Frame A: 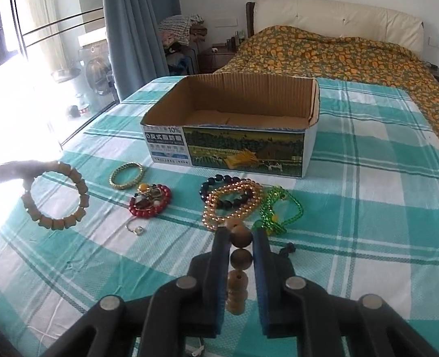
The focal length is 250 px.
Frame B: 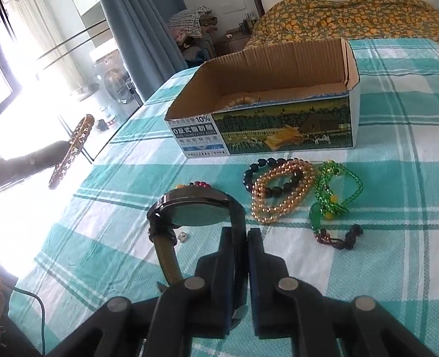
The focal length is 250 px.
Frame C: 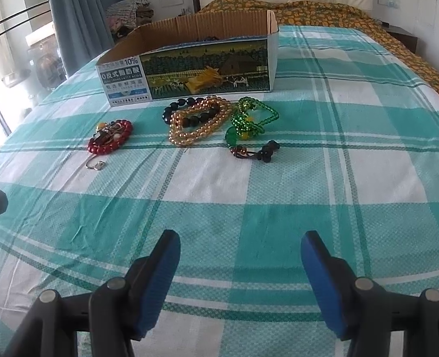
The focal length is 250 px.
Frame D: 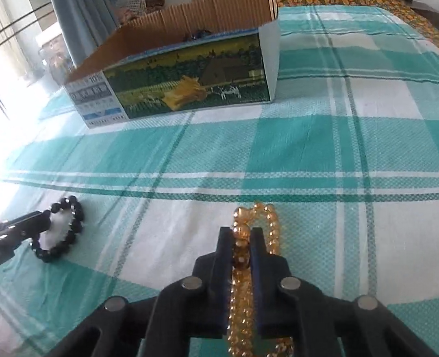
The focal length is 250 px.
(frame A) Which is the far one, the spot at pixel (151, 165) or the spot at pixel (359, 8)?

The spot at pixel (359, 8)

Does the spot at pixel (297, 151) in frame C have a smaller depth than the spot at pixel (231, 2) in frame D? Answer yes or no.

Yes

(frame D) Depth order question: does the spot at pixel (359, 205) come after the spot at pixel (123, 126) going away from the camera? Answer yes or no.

No

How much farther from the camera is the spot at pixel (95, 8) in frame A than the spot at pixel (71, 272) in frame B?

5.7 feet

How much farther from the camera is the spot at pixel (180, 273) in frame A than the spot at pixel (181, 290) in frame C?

0.4 feet

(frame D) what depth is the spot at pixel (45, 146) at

1.2 feet

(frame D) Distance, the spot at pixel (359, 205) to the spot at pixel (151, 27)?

1.4 feet

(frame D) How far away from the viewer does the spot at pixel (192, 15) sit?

1.2 feet

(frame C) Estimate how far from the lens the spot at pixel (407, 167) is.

0.7 feet

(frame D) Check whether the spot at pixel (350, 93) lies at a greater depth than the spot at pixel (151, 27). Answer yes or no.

No

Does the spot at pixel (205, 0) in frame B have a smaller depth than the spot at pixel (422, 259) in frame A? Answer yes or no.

No

